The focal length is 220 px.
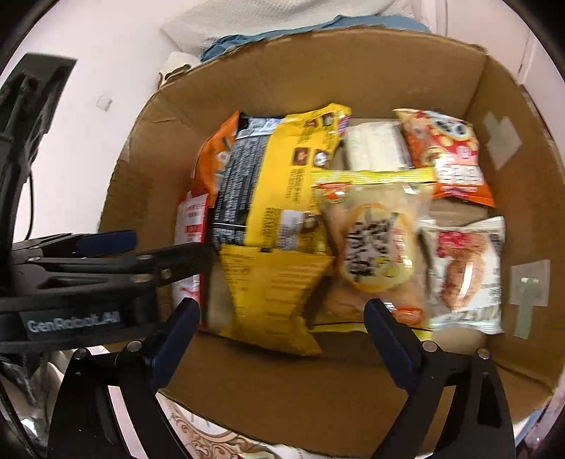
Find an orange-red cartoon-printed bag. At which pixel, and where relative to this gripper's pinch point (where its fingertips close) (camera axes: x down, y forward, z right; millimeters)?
(445, 155), offset (-98, -8, 124)

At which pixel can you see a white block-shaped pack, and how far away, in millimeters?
(374, 148), 151 millimeters

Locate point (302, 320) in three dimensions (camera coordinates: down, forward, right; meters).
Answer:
(0.057, 0.143, 0.016)

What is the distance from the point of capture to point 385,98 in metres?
0.153

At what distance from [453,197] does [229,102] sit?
226 millimetres

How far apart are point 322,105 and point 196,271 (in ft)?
0.601

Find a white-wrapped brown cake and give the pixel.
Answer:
(466,272)

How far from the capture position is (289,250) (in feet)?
0.516

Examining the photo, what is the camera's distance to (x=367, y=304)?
0.099 m

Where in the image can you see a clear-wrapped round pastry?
(378, 254)

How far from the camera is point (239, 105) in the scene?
19.1 centimetres

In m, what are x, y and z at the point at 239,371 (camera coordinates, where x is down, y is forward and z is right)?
(0.088, 0.121, -0.026)

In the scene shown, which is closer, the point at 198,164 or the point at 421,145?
the point at 421,145

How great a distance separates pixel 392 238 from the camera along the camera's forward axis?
11.3 centimetres

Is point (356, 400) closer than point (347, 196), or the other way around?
point (356, 400)

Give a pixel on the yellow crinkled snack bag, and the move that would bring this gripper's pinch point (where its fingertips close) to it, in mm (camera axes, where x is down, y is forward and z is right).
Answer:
(275, 300), offset (4, 8, -4)

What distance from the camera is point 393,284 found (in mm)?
114

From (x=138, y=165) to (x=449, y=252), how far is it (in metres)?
0.267

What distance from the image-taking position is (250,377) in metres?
0.114

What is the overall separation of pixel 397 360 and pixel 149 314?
0.097 meters

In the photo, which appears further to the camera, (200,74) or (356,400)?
(200,74)

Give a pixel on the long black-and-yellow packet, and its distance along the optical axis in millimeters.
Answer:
[272, 191], 162 millimeters

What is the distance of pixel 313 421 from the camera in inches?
2.79
